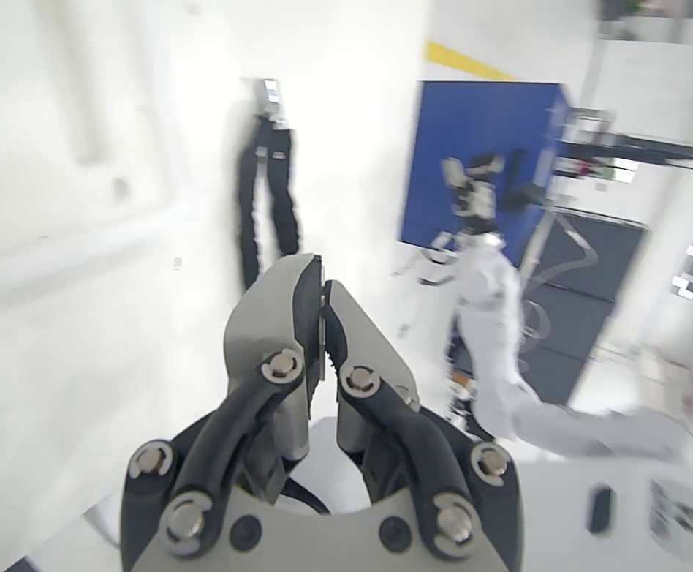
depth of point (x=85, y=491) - 29 cm.
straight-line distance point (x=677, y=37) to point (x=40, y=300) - 813 cm.
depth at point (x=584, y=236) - 352 cm.
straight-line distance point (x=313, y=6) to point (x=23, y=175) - 34 cm.
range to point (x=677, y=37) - 508 cm.
